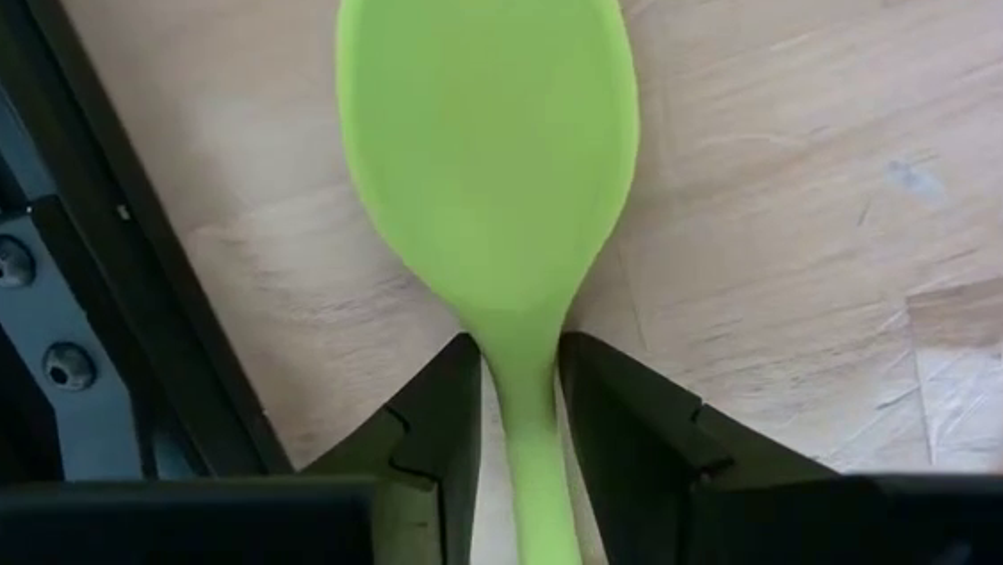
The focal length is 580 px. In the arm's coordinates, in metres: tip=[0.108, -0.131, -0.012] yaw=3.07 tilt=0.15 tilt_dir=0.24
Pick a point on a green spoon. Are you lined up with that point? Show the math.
Green spoon: at (489, 155)
Going straight down, the gripper lands at: (518, 351)
Offset right in the image ≈ -0.006 m
Offset up in the image ≈ 0.039 m
Image right, in the arm's axes = (cos(yaw), sin(yaw)) = (cos(3.07), sin(3.07)) = (-0.997, 0.072)
Image up, in the arm's axes = (-sin(yaw), cos(yaw)) = (-0.072, -0.997)
Move = offset right · image right + offset up · image up = -0.006 · (-0.997, 0.072) + 0.039 · (-0.072, -0.997) = (0.003, -0.039) m
New position = tip + move = (0.108, -0.131) + (0.003, -0.039) = (0.111, -0.170) m
Distance to move = √(0.003² + (-0.039)²) = 0.039 m
Lined up (within 0.02 m)? 0.039 ≥ 0.02, so no
